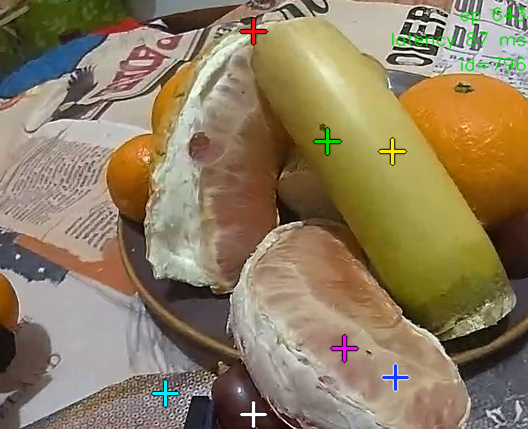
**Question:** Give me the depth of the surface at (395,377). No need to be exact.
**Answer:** about 0.09 m

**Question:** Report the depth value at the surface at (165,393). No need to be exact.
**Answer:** about 0.13 m

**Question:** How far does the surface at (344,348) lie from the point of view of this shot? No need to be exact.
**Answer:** about 0.09 m

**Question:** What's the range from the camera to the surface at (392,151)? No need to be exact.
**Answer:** about 0.12 m

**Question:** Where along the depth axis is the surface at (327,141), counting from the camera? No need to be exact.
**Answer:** about 0.13 m

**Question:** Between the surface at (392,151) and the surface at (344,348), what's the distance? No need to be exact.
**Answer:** about 0.06 m

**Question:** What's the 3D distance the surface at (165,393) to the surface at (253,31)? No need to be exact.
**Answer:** about 0.14 m

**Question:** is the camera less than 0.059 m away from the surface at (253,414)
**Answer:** no

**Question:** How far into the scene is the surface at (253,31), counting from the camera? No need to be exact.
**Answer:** about 0.16 m

